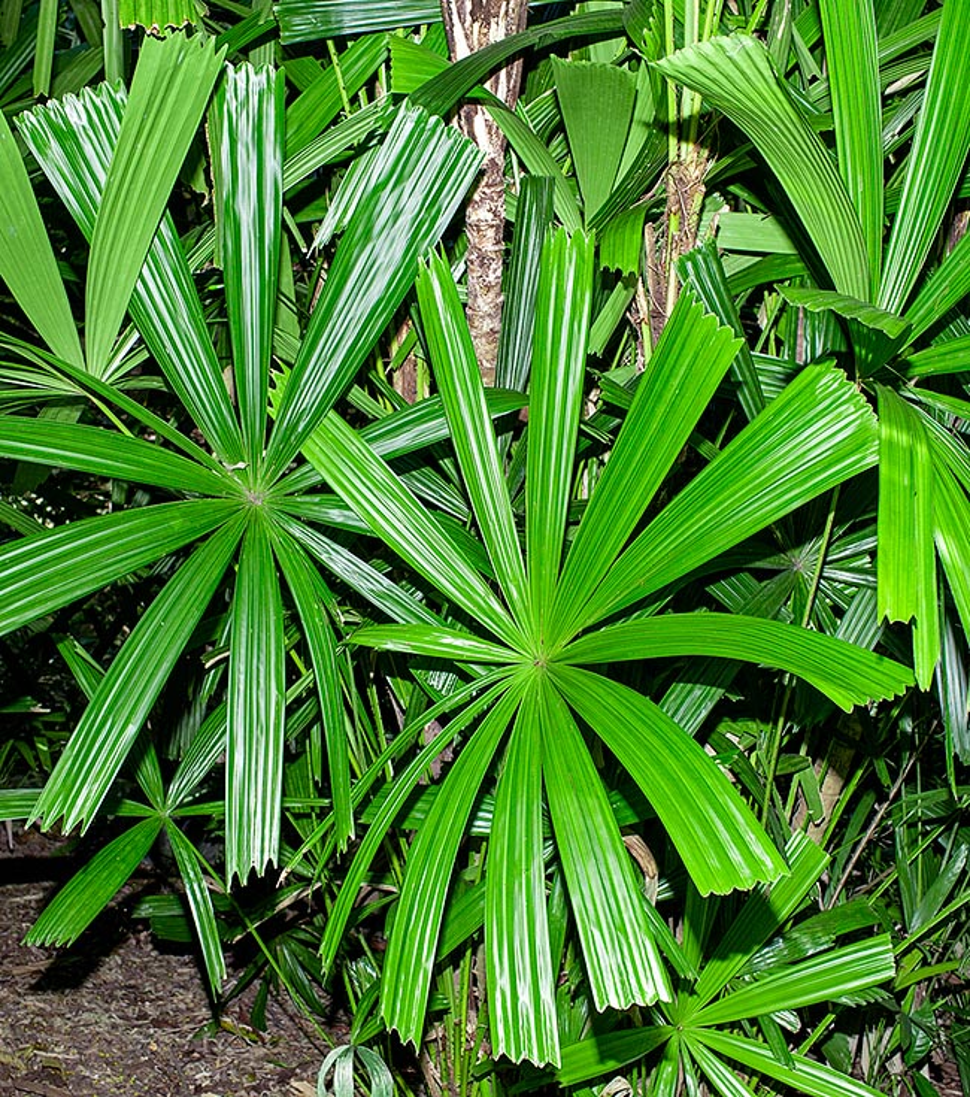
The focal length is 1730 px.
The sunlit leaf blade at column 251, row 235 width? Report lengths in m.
Approx. 0.05 meters

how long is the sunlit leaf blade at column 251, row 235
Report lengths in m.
Approx. 0.37 meters

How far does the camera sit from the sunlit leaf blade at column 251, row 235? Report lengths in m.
Approx. 1.56 meters

